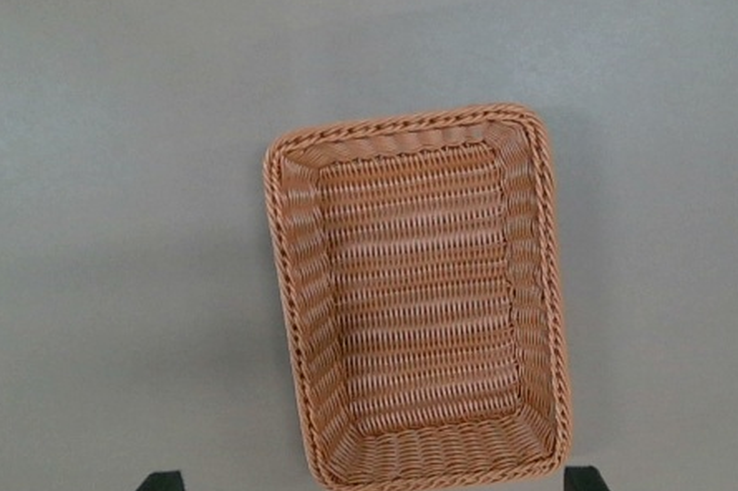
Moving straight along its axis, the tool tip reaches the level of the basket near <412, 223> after 0.446 m.
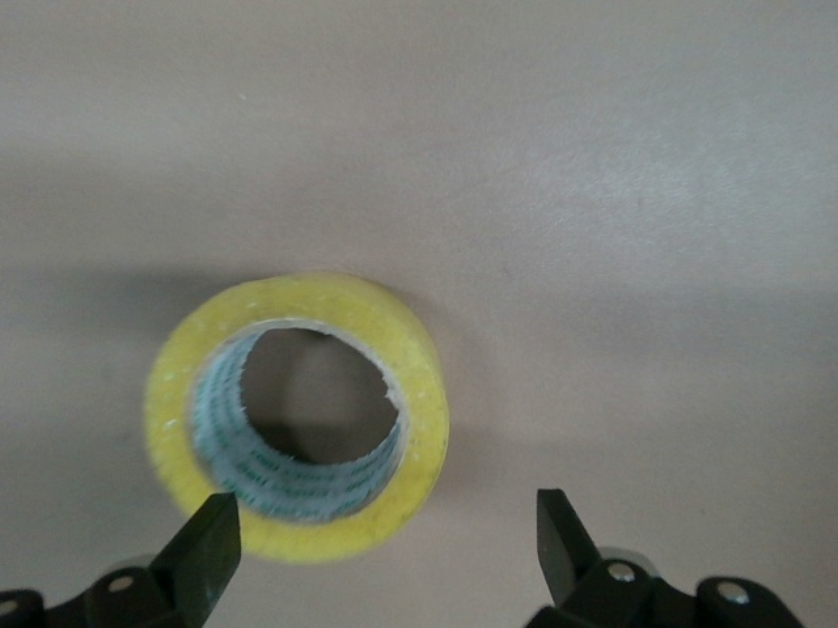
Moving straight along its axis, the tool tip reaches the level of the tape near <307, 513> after 0.026 m.
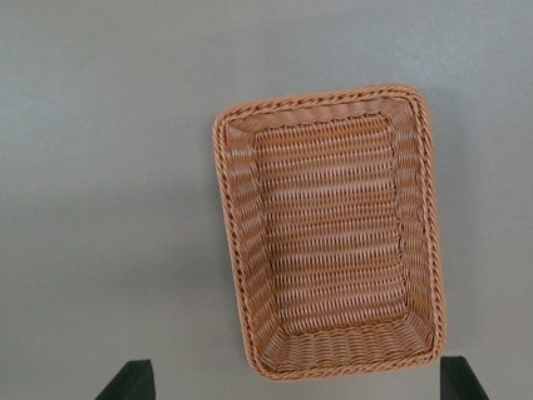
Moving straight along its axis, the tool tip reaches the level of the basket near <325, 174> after 0.447 m.
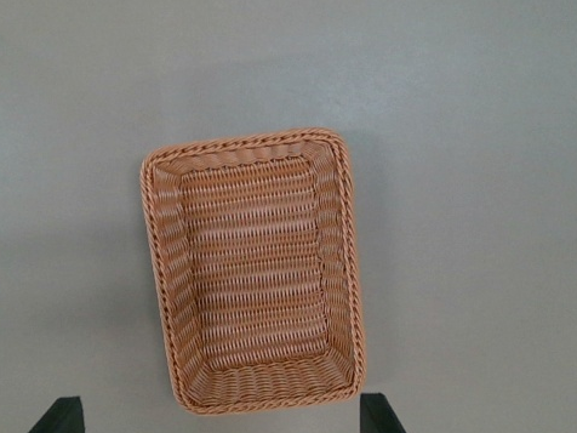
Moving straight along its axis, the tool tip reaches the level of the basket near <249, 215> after 0.446 m.
